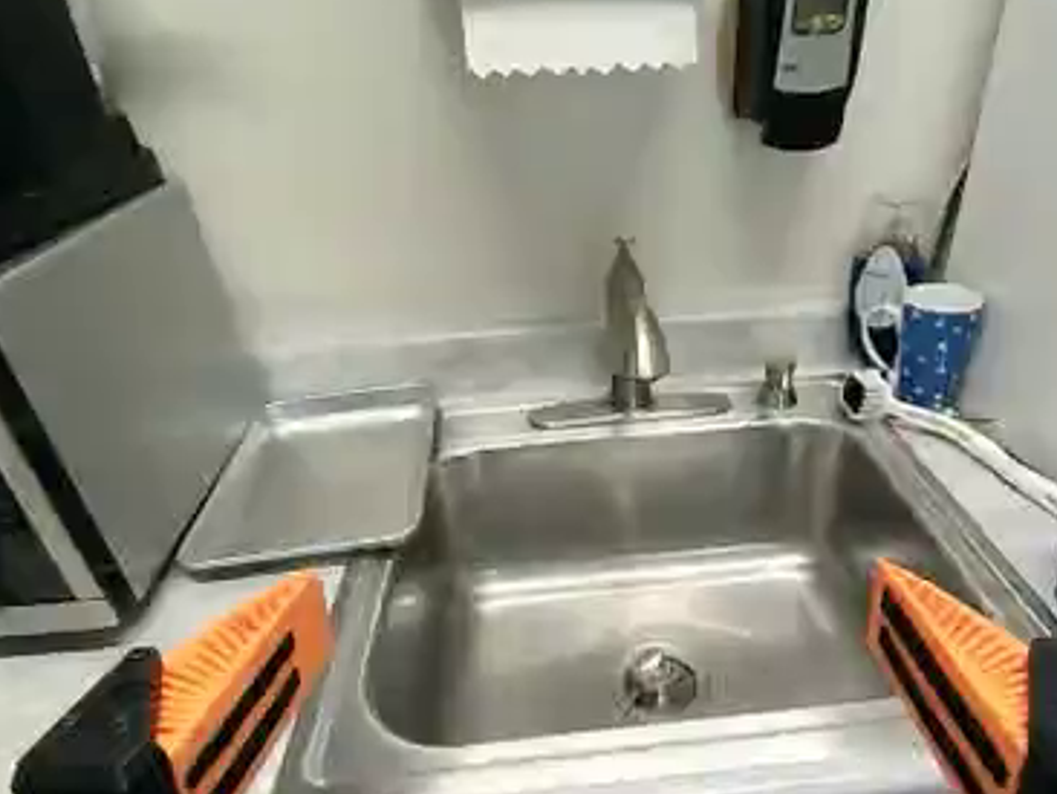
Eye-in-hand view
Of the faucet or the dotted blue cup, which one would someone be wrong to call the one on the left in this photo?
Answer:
the dotted blue cup
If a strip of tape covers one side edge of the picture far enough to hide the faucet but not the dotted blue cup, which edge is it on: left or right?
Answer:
left
